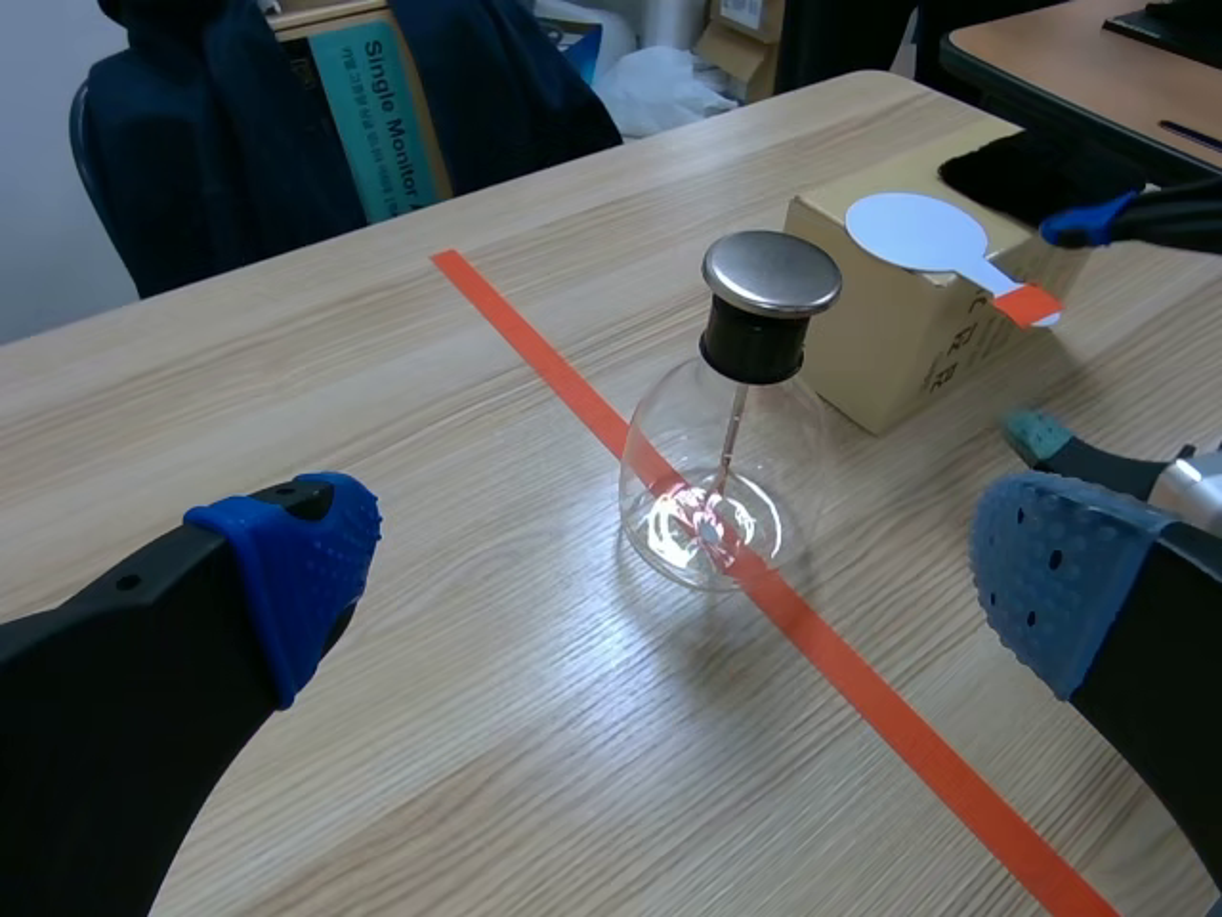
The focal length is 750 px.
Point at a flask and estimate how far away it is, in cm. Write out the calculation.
Pixel: (718, 472)
Edge pixels: (640, 402), (821, 417)
Size in pixels = sqrt((821 - 640)**2 + (417 - 402)**2) = 182 px
Physical size ~ 7.6 cm
Distance = focal length * physical size / size in pixels = 750 * 7.6 / 182 = 31.3 cm
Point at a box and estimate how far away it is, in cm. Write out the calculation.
Pixel: (350, 56)
Edge pixels: (331, 116), (416, 73)
Size in pixels = sqrt((416 - 331)**2 + (116 - 73)**2) = 95 px
Physical size ~ 7.4 cm
Distance = focal length * physical size / size in pixels = 750 * 7.4 / 95 = 58.4 cm
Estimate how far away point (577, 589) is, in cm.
35.2
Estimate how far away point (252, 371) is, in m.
0.446
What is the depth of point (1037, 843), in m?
0.283
